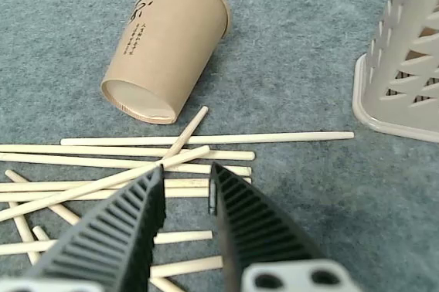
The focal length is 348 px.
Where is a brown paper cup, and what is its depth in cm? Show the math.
Pixel: (165, 45)
Edges: (127, 26), (205, 64)
Span in pixels = √((205 - 127)² + (64 - 26)²) = 87 px
True span ≈ 5.4 cm
Depth = focal length · true span / span in pixels = 348 · 5.4 / 87 = 21.6 cm
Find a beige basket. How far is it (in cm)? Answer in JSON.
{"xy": [410, 76], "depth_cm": 17.5}
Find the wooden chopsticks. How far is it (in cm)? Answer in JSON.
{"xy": [188, 139], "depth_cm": 22.0}
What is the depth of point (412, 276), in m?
0.171
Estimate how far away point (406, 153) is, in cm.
20.4
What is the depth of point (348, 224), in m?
0.187
